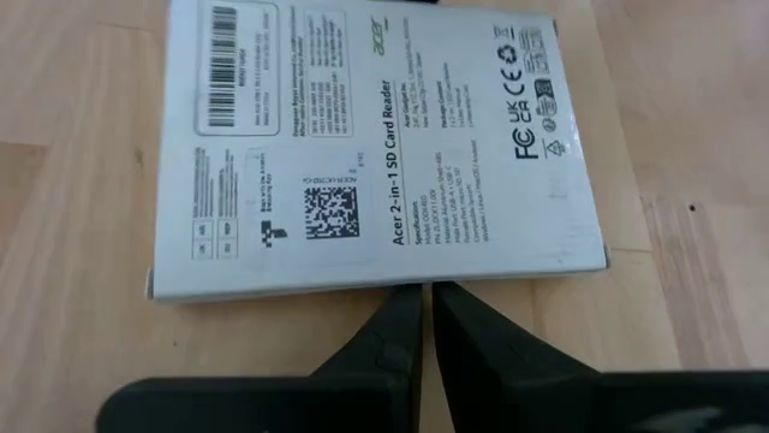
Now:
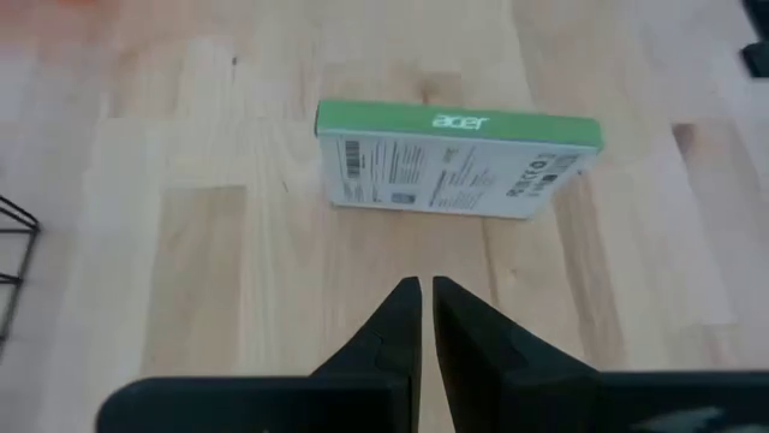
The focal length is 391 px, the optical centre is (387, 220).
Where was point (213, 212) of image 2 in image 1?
out of view
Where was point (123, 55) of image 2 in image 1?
out of view
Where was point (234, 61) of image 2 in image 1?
out of view
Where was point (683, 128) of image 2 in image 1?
out of view
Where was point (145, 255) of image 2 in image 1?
out of view
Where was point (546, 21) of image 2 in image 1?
out of view
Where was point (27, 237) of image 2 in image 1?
out of view
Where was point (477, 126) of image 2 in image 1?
out of view
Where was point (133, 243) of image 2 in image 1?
out of view
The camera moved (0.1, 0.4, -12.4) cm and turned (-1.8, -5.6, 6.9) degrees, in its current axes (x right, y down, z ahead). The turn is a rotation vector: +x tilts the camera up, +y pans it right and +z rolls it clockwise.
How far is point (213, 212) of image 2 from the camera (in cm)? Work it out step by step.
In image 1: out of view, so can't triangulate
Depth by eye: about 22.0 cm
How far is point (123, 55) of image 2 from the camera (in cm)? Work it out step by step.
In image 1: out of view, so can't triangulate
Depth by eye: about 25.2 cm
